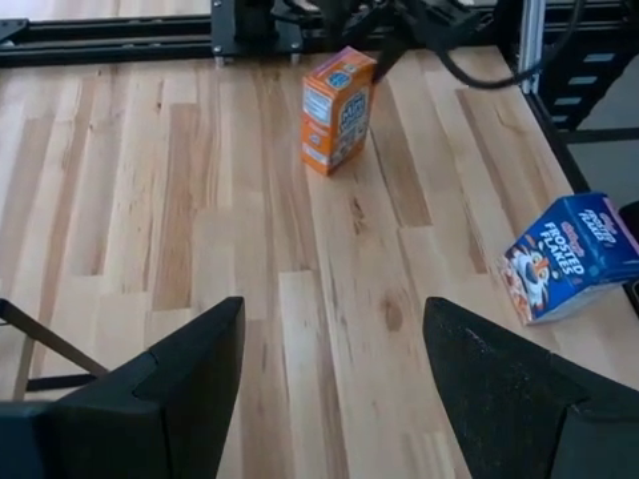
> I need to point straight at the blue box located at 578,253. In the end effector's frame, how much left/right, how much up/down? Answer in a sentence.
The gripper should go 21.3 cm to the right and 7.0 cm down.
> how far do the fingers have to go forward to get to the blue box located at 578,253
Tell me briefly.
22.6 cm or so.
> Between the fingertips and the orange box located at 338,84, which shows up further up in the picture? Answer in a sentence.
The orange box located at 338,84 is further up in the picture.
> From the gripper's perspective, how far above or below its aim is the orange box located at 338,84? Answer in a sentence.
Shift 5.8 cm up to line up.
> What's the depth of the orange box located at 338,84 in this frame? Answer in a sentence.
I'd say 41.4 cm.
